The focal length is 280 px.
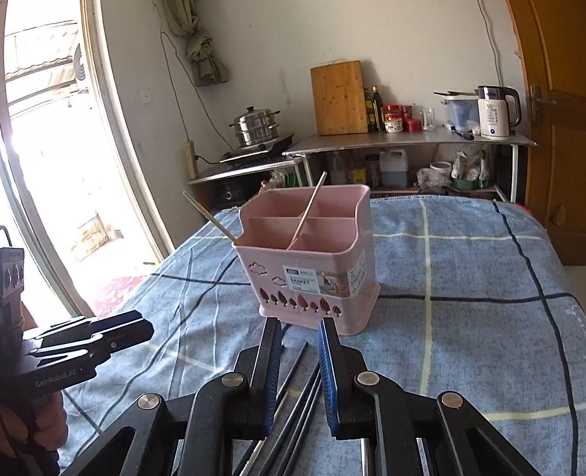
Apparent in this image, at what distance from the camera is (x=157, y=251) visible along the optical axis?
4.871 feet

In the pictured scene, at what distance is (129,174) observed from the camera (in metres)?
1.26

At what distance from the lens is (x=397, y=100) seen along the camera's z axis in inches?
52.28

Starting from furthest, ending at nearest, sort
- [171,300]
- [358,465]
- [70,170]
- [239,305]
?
[70,170]
[171,300]
[239,305]
[358,465]

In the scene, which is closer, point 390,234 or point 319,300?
point 319,300

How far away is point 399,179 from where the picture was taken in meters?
1.42

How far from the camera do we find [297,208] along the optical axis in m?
0.35

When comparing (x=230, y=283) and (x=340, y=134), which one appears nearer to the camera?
(x=230, y=283)

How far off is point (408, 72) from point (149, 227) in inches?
66.27

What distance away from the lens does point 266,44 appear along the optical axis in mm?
1411

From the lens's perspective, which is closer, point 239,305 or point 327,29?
point 239,305

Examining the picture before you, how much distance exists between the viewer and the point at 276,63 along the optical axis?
57.72 inches

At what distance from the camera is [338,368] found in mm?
82

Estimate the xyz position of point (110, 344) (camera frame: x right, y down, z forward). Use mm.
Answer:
(-138, 77, 161)

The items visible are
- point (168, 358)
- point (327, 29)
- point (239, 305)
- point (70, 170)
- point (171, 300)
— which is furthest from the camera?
point (70, 170)

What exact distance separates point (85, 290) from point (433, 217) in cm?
305.1

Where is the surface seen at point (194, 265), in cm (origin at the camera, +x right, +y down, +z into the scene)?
(-19.4, 5.3, 51.7)

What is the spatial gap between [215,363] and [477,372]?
11.23 inches

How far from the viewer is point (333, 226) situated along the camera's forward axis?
0.28 meters

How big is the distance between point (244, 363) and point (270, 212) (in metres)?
0.28

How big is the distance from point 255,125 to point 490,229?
1.29 m

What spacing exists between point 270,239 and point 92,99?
1.52m

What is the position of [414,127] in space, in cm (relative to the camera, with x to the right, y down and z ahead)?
(63.1, -59.5, 126.3)
